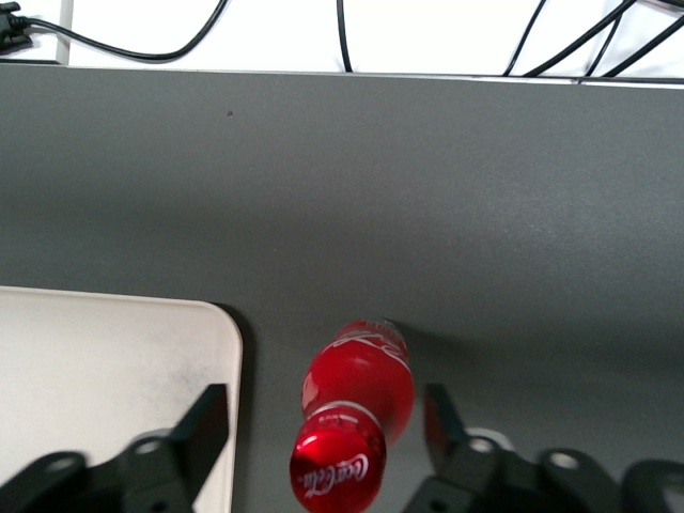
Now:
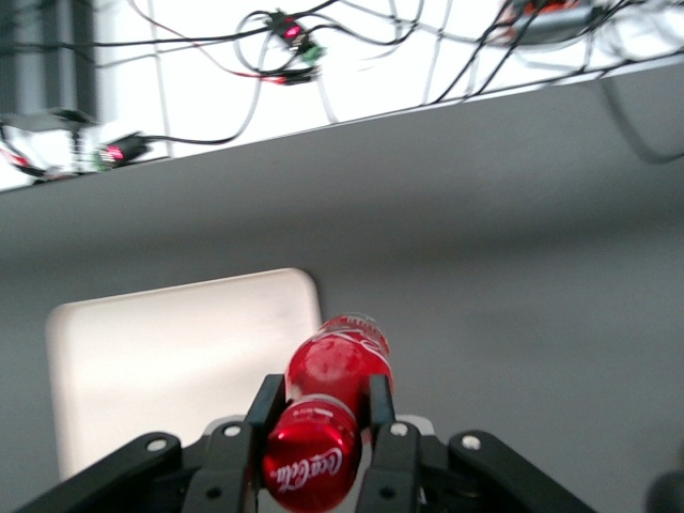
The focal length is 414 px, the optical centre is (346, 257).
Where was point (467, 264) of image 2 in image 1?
[520, 371]
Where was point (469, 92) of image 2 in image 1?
[588, 72]
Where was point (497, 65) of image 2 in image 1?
[655, 38]
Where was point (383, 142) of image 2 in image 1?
[423, 124]
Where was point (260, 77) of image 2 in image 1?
out of view
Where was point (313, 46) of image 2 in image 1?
out of view
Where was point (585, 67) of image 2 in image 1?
out of view
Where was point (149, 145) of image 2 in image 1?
[33, 37]
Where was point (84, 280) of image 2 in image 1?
out of view
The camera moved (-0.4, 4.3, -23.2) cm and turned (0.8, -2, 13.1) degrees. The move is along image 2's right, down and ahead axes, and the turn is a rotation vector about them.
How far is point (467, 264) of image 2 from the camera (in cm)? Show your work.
In image 1: (520, 371)
Lens distortion: small
Without the rotation = (520, 371) rotated by (-0.8, 2, -13.1) degrees = (560, 334)
Shift in x = 560 − 467 = 93 px
Pixels from centre = 560 − 346 = 214 px
Depth = (focal length × move right − pixels from centre × move ahead) / shift = (414 × (-0.4) − 214 × (-23.2)) / 93 = (-165.6 − (-4964.8)) / 93 = 4799.2 / 93 = 51.6 cm
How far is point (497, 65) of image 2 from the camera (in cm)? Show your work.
In image 1: (655, 38)
Lens distortion: small
Without the rotation = (655, 38) rotated by (-0.8, 2, -13.1) degrees = (616, -27)
Shift in x = 616 − 497 = 119 px
Pixels from centre = 616 − 346 = 270 px
Depth = (focal length × move right − pixels from centre × move ahead) / shift = (414 × (-0.4) − 270 × (-23.2)) / 119 = (-165.6 − (-6264)) / 119 = 6098.4 / 119 = 51.2 cm
